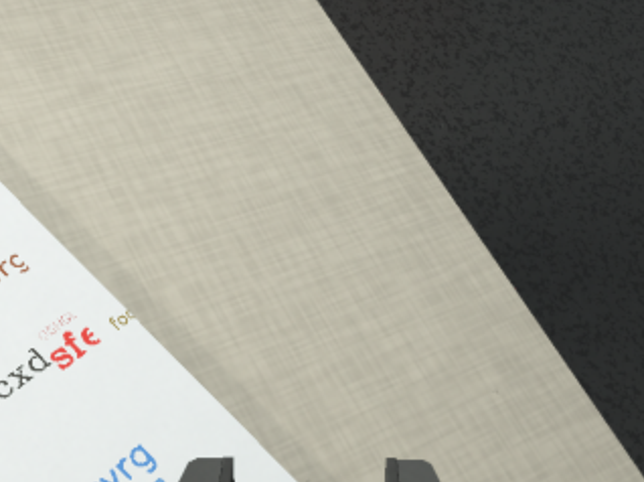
### i need the depth for the point at (x=225, y=128)
[centimeters]
around 46.6 cm

### Which of the point at (x=564, y=11) and the point at (x=183, y=23) is the camera farther from?
the point at (x=564, y=11)

### The point at (x=138, y=96): less than 30 cm from camera?
no

### Distance of the point at (x=602, y=254) from camera < 200 cm?
yes

